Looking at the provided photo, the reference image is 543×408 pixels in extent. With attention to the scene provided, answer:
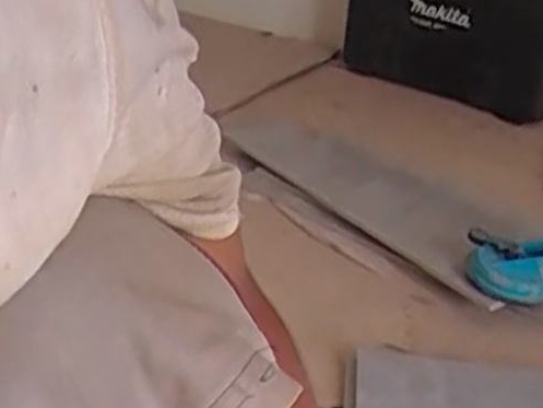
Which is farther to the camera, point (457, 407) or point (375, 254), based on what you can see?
point (375, 254)

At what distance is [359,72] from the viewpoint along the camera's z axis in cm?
191.7

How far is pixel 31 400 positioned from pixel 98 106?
3.41 inches

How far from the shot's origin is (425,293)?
109.3cm

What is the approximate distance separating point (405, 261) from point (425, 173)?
49.7 centimetres

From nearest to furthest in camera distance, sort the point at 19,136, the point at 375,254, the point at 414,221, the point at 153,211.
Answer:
1. the point at 19,136
2. the point at 153,211
3. the point at 375,254
4. the point at 414,221

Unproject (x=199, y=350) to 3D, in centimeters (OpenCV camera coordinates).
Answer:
(-2.1, 4.3, 24.8)

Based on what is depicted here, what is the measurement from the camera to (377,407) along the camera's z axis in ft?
2.78

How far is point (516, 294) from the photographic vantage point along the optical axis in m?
1.02

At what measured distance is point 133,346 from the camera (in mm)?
245

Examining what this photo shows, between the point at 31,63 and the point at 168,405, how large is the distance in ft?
0.34

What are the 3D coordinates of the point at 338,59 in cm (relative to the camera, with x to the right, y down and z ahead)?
(15.4, -32.6, 197.4)

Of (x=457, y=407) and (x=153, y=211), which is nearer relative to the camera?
(x=153, y=211)

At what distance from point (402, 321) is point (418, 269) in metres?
0.07

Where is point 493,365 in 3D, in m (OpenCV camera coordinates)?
(0.263, 0.191, 0.983)

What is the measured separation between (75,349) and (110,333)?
0.035 feet

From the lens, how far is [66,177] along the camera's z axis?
236 millimetres

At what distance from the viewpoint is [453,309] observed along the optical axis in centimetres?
106.7

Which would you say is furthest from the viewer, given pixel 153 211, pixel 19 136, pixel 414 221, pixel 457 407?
pixel 414 221

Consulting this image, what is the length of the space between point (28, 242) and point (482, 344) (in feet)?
2.87

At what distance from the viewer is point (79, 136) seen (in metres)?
0.24

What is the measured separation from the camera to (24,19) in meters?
0.23

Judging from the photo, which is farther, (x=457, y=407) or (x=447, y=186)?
(x=447, y=186)
